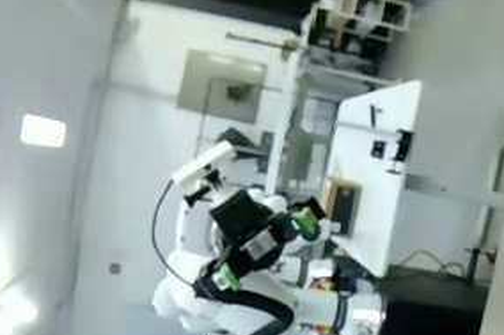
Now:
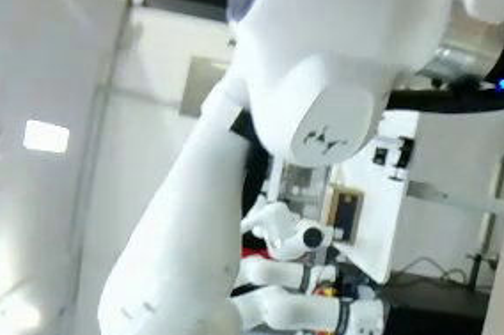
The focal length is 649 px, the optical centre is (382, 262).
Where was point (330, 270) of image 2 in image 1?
[328, 263]
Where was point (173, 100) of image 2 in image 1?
[170, 93]
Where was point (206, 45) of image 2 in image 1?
[204, 38]
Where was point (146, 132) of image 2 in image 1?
[143, 125]
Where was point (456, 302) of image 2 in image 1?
[455, 295]
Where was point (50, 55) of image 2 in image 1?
[47, 49]
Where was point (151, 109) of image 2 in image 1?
[148, 102]
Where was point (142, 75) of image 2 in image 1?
[140, 68]
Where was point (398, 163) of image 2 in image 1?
[396, 157]
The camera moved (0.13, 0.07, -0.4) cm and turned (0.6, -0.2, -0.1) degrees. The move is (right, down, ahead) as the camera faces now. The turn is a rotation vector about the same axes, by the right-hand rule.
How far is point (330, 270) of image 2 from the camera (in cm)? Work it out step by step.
Match in image 1: (328, 263)
Lens distortion: small
With the camera's turn undone = (328, 263) rotated by (-0.6, 0.2, 0.1) degrees = (330, 270)
Shift in x = 330 - 330 = 0 px, too small to triangulate
Depth by eye ~ 236.3 cm
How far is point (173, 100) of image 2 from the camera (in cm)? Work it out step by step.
Match in image 1: (170, 93)
Lens distortion: too large to triangulate
Depth by eye ~ 551.8 cm
